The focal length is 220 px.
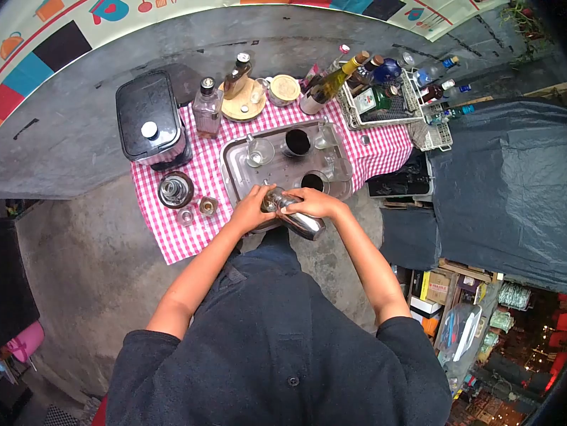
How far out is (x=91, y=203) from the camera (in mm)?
1028

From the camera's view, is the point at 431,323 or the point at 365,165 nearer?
the point at 365,165

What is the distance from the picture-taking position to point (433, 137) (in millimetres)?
898

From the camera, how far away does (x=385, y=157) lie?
31.61 inches

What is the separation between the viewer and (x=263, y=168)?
0.681 metres

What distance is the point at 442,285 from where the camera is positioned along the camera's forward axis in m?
1.103

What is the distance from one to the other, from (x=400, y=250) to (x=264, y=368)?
1609mm

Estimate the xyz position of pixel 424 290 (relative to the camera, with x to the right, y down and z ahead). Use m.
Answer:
(1.004, 0.536, 1.232)

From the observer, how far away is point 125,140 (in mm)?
342

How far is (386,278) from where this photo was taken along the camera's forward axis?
375 mm

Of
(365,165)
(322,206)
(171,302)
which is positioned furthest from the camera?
(365,165)

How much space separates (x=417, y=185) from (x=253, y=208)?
1.091 meters

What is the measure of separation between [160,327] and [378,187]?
4.938ft

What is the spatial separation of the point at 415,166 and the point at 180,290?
125.6 centimetres

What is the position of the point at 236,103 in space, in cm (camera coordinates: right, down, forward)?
(-13.6, -33.0, 59.1)

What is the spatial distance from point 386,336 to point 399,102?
36.84 inches

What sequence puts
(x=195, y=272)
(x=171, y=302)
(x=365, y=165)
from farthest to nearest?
(x=365, y=165), (x=195, y=272), (x=171, y=302)

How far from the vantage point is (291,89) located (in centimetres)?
62.6

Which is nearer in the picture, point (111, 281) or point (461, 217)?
point (461, 217)

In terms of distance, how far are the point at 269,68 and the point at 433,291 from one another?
1.562 m

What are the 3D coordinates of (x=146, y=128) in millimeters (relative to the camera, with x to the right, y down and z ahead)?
(-260, -165, 337)

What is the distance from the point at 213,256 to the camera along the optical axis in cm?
44.3
